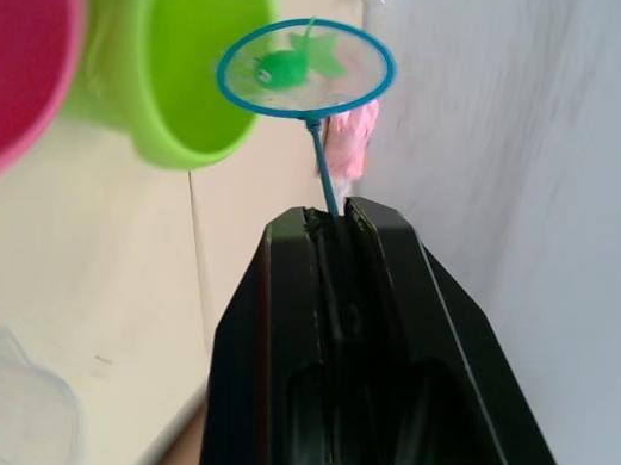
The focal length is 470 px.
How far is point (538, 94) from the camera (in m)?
0.609
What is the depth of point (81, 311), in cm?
28.1
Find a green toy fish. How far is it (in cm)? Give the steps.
Position in the image: (284, 68)
Edge pixels: (256, 64), (334, 46)
Size in pixels = √((334 − 256)² + (64 − 46)²) = 80 px
Real size ≈ 3.5 cm
Distance = focal length × real size ÷ size in pixels = 470 × 3.5 ÷ 80 = 20.6 cm
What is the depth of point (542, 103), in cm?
61.1
